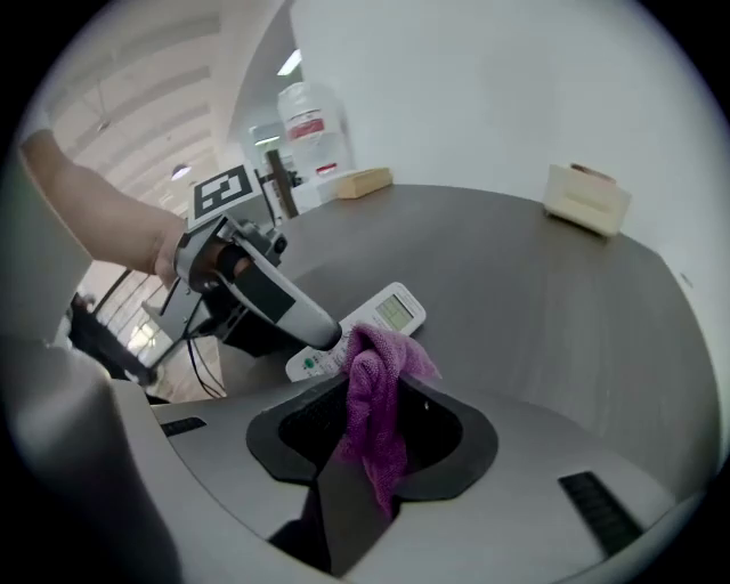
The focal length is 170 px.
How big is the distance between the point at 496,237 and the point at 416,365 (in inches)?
11.11

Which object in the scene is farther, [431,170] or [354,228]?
[431,170]

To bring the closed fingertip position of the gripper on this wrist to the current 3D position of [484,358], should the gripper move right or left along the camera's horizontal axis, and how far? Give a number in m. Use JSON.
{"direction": "right", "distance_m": 0.105}

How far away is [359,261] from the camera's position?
0.28 m

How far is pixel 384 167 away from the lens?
2.156 feet

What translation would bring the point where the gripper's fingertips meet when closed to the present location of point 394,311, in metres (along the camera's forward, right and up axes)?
(0.049, 0.028, 0.031)

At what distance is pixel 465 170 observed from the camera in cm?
46.9

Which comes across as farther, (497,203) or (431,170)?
(431,170)

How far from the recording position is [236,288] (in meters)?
0.09

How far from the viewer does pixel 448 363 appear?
0.13 metres

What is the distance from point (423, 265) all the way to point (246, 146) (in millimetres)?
3968

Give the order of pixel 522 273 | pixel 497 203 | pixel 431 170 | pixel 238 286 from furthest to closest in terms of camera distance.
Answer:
pixel 431 170
pixel 497 203
pixel 522 273
pixel 238 286

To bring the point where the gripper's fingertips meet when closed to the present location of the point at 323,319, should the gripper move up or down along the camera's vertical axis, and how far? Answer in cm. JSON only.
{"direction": "up", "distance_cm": 3.2}

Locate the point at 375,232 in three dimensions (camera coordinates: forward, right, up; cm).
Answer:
(35.1, 1.0, 11.7)

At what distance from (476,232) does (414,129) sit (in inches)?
20.01

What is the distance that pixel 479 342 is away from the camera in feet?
0.46

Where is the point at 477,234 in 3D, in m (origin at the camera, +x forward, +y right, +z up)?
(0.276, 0.192, 0.097)

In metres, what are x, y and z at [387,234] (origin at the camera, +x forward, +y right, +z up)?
(0.334, 0.032, 0.107)

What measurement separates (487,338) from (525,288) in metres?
0.10

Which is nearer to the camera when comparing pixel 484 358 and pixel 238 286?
pixel 238 286

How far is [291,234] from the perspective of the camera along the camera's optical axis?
452 mm

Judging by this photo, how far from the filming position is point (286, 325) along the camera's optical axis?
10.1 centimetres

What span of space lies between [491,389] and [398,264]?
0.634ft

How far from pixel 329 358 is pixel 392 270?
6.11 inches

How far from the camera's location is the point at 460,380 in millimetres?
121

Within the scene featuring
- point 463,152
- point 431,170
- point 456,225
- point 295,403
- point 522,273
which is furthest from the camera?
point 431,170

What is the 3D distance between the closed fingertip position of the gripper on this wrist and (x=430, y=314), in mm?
102
